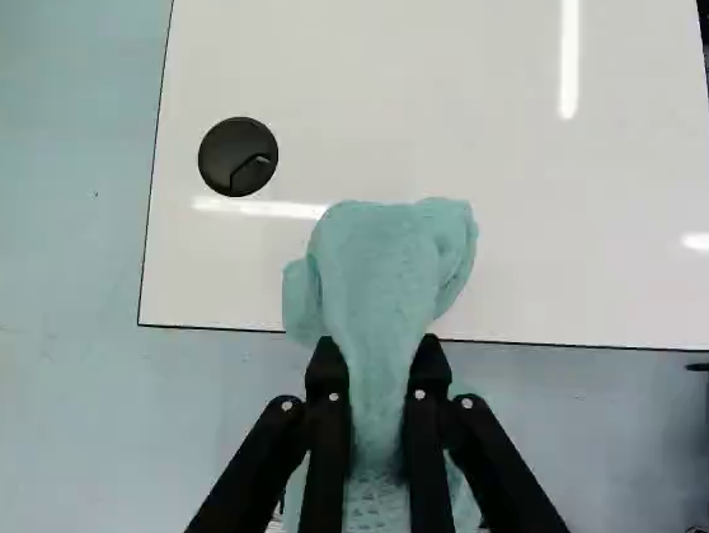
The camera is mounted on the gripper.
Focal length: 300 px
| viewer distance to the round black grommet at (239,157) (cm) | 34.2 |
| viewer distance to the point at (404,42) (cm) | 33.3 |
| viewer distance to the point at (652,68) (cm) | 30.0 |
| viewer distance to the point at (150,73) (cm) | 124.2 |
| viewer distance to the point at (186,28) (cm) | 36.6 |
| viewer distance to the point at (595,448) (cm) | 94.1 |
